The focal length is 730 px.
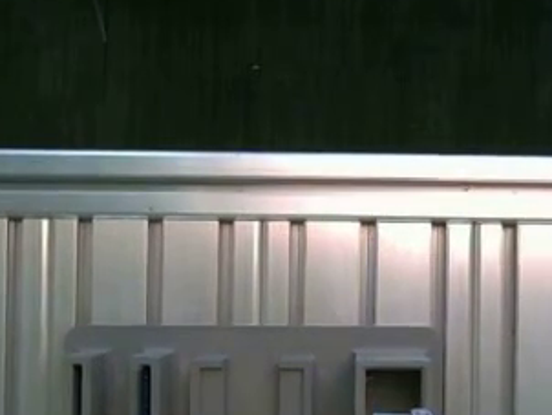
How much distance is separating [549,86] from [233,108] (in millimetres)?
540

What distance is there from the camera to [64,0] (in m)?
1.330

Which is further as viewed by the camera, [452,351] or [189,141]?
[189,141]

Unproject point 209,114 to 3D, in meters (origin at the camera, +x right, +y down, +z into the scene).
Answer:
(-0.109, -0.156, 1.274)

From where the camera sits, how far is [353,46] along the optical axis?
4.112 ft

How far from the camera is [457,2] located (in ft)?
4.058

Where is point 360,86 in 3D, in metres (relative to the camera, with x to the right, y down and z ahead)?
(0.146, -0.204, 1.244)

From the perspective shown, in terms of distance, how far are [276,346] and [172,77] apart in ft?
3.148

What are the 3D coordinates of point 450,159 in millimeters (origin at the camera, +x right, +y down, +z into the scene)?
(98, -27, 401)

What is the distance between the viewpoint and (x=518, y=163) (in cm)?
39.6

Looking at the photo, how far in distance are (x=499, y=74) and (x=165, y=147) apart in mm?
582

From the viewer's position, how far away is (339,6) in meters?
1.265

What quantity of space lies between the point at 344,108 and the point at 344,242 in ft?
2.833

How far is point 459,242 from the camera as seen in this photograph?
15.62 inches

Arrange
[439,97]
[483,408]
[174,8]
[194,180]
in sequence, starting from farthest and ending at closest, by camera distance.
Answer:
[174,8]
[439,97]
[194,180]
[483,408]

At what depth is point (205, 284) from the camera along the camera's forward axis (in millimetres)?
410

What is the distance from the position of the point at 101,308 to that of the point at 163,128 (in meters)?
0.891

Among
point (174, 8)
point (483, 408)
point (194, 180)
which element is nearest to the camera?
point (483, 408)

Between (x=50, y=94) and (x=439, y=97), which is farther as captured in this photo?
(x=50, y=94)

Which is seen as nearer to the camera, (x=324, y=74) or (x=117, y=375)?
(x=117, y=375)

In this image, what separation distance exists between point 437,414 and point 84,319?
0.667ft

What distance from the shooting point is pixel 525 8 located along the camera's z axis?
1221mm

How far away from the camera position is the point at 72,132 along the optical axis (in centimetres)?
130.2
